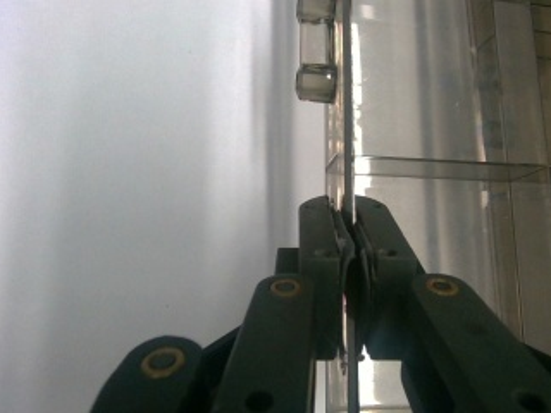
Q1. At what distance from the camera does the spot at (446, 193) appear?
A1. about 16.1 cm

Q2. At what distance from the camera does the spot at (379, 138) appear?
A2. about 16.2 cm

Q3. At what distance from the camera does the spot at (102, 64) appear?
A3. about 15.4 cm

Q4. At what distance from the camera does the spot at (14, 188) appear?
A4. about 14.6 cm

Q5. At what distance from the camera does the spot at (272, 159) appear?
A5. about 15.6 cm

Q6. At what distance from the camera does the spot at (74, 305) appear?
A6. about 14.3 cm

